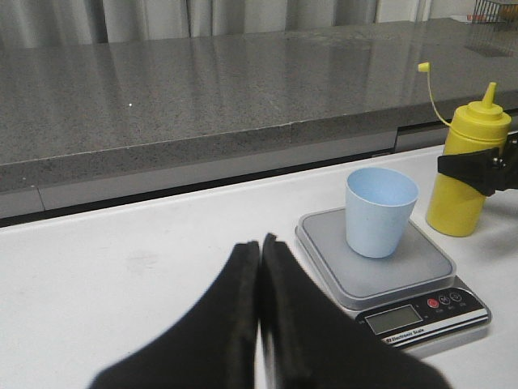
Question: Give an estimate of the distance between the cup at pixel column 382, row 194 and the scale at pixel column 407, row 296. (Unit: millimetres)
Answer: 113 millimetres

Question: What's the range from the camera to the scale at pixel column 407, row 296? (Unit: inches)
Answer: 16.6 inches

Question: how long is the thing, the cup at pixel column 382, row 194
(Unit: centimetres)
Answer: 10.1 centimetres

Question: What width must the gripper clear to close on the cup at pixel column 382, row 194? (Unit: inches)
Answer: 2.6 inches

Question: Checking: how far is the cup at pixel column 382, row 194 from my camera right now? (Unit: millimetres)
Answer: 460 millimetres

